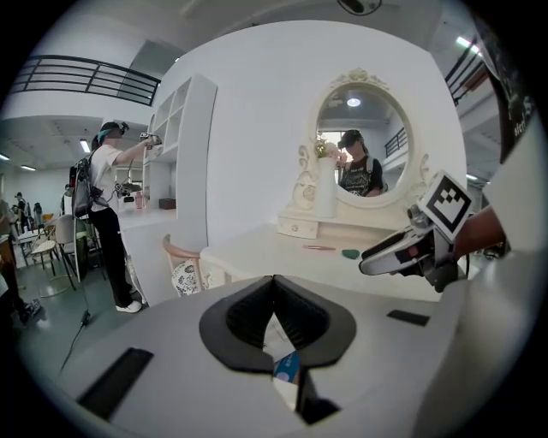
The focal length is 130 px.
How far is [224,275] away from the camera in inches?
13.97

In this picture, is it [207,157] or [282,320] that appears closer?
[282,320]

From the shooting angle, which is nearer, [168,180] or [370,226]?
[370,226]

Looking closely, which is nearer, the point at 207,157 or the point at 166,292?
the point at 166,292

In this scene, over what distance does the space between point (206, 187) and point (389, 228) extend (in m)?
1.150

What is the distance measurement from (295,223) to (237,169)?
0.536m

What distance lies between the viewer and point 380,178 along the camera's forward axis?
1.572 feet

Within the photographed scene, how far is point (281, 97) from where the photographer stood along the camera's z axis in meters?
0.598

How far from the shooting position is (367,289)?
0.689ft

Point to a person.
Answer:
(106, 222)

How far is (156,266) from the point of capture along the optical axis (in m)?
0.623

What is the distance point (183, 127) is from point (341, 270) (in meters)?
1.157

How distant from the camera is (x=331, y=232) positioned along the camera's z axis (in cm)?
56.3

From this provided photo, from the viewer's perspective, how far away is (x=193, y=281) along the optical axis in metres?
0.617

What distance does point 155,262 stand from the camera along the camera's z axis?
621 mm

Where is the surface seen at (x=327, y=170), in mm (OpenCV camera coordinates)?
(217, -179, 474)

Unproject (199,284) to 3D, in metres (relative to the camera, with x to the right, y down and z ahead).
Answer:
(-0.353, 0.336, 0.535)

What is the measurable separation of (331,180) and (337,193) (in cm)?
8.8
